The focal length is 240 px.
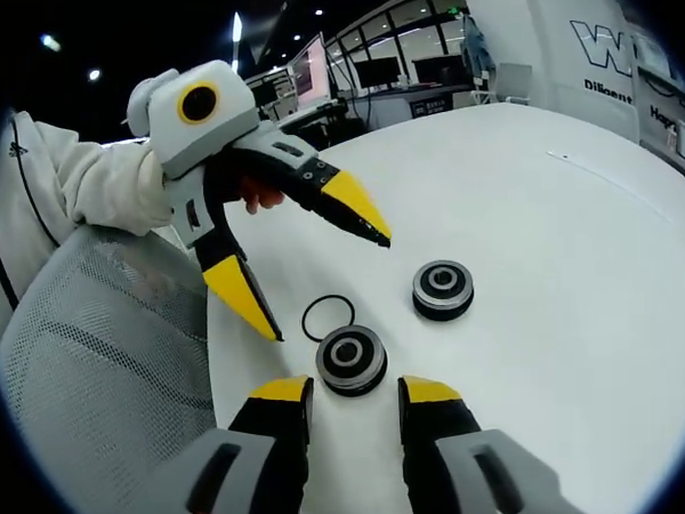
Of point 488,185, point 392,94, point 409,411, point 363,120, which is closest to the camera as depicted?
point 409,411

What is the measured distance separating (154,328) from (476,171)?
477mm

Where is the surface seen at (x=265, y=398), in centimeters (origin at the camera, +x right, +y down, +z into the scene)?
(-3.2, 5.8, 8.4)

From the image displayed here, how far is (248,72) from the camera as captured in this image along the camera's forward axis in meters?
3.63

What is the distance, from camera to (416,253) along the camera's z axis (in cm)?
20.9

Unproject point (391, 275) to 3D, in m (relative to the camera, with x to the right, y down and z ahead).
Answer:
(0.040, 0.015, 0.197)

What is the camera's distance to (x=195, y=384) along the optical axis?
0.22m

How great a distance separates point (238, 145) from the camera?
14.6 cm

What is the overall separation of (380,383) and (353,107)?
105.94 inches

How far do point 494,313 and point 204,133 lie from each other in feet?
0.75

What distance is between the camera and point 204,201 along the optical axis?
12.8cm

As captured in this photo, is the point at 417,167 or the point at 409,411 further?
the point at 417,167

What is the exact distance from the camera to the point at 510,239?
18.3 centimetres

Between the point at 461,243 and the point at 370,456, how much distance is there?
0.18m

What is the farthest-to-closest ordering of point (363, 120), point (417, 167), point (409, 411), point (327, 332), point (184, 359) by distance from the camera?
point (363, 120) > point (417, 167) > point (184, 359) > point (327, 332) > point (409, 411)

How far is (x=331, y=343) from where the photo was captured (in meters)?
0.14

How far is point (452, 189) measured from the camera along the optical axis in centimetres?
27.3

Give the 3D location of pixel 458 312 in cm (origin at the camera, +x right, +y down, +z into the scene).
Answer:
(7.5, 3.6, 14.2)

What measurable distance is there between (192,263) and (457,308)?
0.34 meters

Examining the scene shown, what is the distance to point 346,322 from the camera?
0.17 metres

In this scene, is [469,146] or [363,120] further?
[363,120]

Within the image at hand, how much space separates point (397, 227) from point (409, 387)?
18.5 cm

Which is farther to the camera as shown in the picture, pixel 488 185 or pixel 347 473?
pixel 488 185
